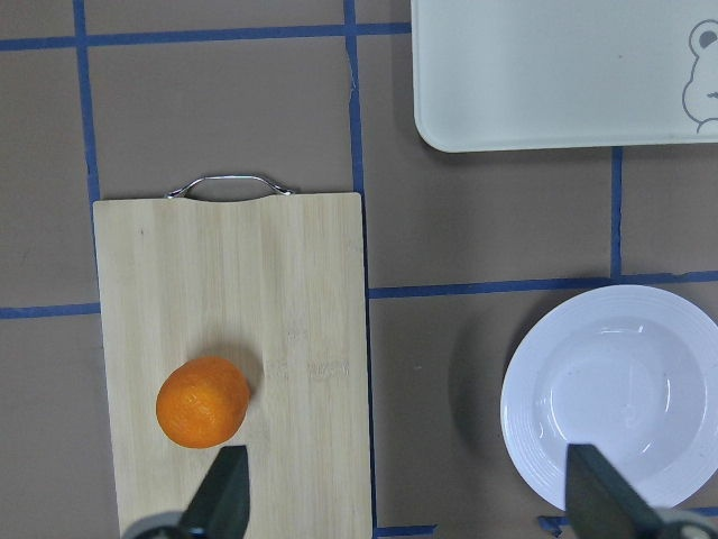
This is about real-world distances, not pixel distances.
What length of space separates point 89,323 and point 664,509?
57.1 cm

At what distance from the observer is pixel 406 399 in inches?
19.78

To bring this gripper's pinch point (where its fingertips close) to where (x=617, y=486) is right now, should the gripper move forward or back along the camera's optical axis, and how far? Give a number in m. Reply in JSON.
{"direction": "back", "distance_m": 0.039}

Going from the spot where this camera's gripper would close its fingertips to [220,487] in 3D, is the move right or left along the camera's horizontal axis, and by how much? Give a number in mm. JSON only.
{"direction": "left", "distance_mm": 46}

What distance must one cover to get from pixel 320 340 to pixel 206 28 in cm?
29.8

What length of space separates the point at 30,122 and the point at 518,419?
0.52 metres

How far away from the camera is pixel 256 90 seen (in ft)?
1.54

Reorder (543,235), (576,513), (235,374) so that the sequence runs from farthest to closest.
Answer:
(543,235) > (235,374) > (576,513)

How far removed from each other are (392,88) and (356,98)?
0.03 meters

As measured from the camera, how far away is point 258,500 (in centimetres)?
49.3

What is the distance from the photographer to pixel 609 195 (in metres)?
0.49

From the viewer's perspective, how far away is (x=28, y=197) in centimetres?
47.1

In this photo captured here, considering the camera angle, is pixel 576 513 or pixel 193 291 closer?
pixel 576 513

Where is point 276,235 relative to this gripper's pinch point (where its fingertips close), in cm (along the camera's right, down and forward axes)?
(-9.1, -8.9, 31.0)

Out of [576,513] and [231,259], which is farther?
[231,259]

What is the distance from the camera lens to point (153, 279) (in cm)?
47.1

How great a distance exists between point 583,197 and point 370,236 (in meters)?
0.20

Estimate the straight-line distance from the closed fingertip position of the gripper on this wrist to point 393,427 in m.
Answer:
0.36

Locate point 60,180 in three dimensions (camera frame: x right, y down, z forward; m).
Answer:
(-0.276, -0.080, 0.470)

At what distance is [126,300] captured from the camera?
472 mm

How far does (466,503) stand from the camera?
1.693 feet

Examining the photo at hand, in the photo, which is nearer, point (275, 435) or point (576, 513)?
point (576, 513)

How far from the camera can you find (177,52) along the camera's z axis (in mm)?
462

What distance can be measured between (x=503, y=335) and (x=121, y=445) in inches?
14.78

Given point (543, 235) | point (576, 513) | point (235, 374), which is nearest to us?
point (576, 513)

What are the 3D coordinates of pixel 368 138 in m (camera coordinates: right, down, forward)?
(0.004, -0.119, 0.475)

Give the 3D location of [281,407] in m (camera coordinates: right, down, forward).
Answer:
(-0.078, 0.130, 0.486)
